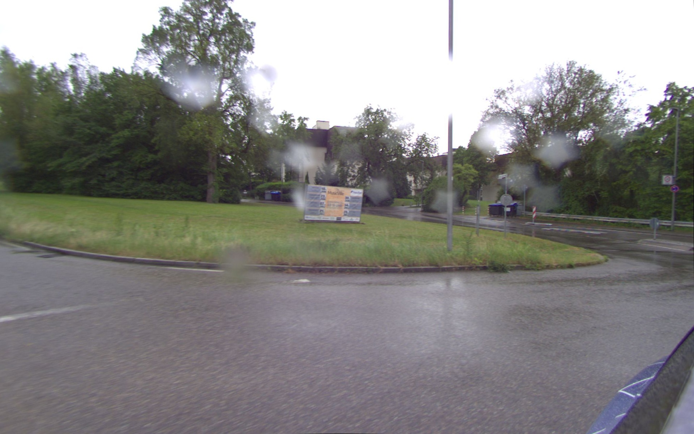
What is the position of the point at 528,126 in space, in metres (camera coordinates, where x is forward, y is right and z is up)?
(35.09, 18.17, 8.16)

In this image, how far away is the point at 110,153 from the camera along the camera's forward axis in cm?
3946

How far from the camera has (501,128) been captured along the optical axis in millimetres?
36200

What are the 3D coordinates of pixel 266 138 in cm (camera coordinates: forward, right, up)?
(3977, -838, 791)

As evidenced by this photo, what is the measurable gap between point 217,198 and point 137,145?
11756 mm

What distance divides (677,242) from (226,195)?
3910 cm

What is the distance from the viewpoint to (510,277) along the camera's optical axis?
8.25m

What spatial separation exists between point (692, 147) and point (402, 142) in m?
35.3

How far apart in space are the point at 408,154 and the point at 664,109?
99.9ft

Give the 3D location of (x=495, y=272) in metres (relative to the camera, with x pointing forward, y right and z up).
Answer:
(8.61, 3.67, -1.38)

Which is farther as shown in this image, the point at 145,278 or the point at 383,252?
the point at 383,252

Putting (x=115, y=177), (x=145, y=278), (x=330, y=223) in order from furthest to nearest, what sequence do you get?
(x=115, y=177) > (x=330, y=223) > (x=145, y=278)

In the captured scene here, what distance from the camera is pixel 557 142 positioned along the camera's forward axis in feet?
111

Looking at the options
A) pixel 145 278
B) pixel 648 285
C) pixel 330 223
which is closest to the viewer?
pixel 145 278

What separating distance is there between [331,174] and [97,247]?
53262mm

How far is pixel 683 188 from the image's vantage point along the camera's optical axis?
82.7 feet

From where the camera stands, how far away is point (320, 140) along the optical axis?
74.2 meters

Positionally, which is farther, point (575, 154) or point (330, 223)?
point (575, 154)

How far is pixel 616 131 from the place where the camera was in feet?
108

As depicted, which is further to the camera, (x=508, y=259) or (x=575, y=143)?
(x=575, y=143)

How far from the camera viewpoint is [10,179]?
157 ft

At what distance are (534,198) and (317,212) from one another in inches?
1059

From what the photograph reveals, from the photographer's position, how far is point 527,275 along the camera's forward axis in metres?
8.30
